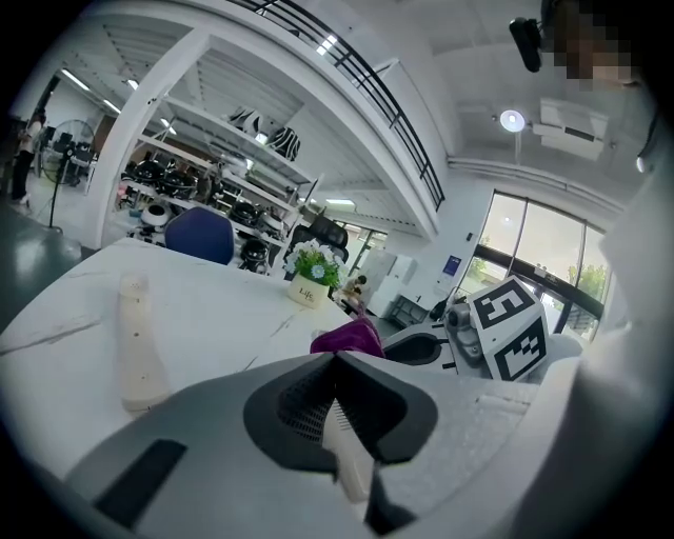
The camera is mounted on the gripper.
> how far is it point (259,178) to point (400,156)
Give it in m.
4.17
> Determine whether point (403,310) or point (259,178) is closer to the camera.
point (403,310)
> ok so point (389,254) and point (317,247), which one is further away from the camera in this shot
point (389,254)
> Point (421,210) is further than point (190,328) by how much, in m?
2.71
> From where this photo was taken, how far away is point (400,156), in m?
1.98
